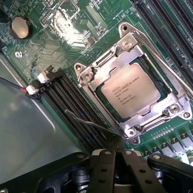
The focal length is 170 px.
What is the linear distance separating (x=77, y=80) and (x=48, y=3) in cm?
7.7

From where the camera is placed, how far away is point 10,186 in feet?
0.244

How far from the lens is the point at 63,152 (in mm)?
179

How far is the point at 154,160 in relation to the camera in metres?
0.097

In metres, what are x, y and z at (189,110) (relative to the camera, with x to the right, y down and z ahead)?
(0.082, 0.012, 0.143)

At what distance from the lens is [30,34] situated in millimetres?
167

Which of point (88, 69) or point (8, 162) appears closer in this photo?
point (8, 162)

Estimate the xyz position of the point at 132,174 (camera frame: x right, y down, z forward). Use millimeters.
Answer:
(18, 39, 81)

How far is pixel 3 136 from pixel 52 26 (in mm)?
110

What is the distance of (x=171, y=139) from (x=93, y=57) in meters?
0.110

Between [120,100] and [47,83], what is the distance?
0.239ft

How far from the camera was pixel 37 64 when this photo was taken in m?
0.179

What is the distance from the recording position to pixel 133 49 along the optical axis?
137 mm

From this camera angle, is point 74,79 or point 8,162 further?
point 74,79

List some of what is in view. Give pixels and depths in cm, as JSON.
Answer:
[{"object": "socket lever", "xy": [93, 124], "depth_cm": 17.9}, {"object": "cpu", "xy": [131, 91], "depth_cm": 14.8}]

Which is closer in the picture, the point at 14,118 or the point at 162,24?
the point at 162,24

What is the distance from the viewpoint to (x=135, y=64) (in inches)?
5.50

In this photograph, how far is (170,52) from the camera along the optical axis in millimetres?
133
